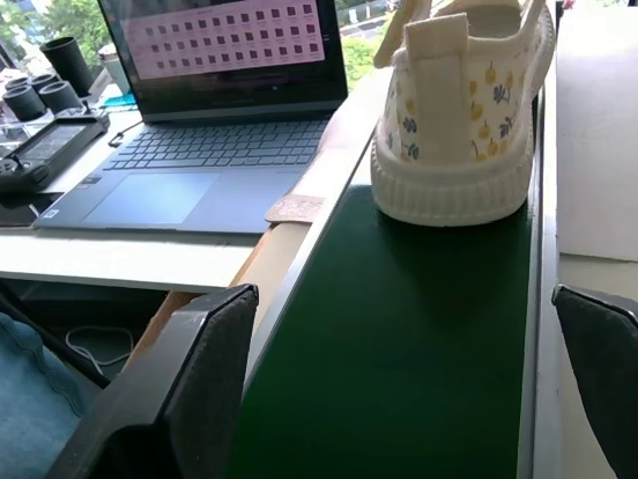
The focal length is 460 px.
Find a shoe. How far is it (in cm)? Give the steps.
Location: (453, 141)
Endpoints: (385, 109), (531, 114)
Apparent span = √((531 − 385)² + (114 − 109)²) = 146 px
True span ≈ 6.0 cm
Depth = focal length × true span / apparent span = 460 × 6.0 / 146 = 18.9 cm
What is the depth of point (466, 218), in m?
0.190
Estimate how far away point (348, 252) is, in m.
0.205
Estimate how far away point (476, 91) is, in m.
0.165
